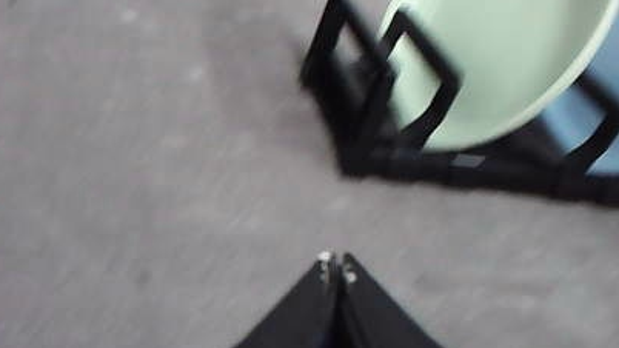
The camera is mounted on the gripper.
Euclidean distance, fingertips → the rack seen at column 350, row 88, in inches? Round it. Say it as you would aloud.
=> fourteen inches
